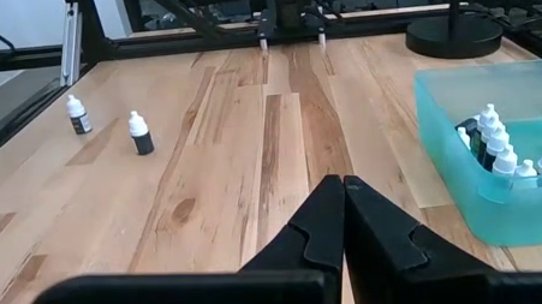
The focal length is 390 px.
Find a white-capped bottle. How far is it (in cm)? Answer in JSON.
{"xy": [76, 109], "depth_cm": 46.6}
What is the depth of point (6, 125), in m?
0.505
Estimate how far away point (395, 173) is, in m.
0.361
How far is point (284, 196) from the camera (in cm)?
34.6
